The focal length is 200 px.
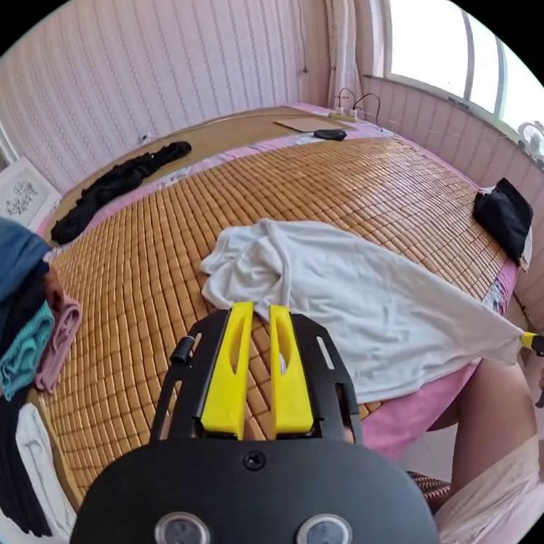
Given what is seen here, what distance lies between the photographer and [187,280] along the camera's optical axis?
1.143 feet

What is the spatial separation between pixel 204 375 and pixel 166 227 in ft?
1.55

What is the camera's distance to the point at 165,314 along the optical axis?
30.6 cm

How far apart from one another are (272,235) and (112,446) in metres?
0.47

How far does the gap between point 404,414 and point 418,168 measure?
84.8cm

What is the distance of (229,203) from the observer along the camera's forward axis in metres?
0.49

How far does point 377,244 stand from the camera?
379 millimetres

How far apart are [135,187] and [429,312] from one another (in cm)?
96.9

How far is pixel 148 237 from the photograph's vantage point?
435mm

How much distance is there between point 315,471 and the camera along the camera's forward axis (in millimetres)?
35

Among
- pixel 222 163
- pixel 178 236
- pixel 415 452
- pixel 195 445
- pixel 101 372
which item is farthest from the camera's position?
pixel 222 163

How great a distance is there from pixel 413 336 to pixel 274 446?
315 mm

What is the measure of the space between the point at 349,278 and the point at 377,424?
23.1 centimetres

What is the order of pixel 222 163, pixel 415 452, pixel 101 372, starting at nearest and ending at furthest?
pixel 415 452, pixel 101 372, pixel 222 163

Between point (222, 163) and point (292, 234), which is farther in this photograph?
point (222, 163)

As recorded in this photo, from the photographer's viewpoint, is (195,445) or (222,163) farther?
(222,163)

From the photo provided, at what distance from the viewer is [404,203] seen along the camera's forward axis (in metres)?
0.48

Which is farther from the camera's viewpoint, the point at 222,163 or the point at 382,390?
the point at 222,163

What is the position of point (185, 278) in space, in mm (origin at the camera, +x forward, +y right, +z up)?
(351, -160, -9)

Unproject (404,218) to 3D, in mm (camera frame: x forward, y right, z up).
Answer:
(431, 325, 141)

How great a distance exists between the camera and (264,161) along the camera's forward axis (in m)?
0.64

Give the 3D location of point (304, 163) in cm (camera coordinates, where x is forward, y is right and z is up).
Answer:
(61.1, 10.8, 35.7)

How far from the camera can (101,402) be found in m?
0.21
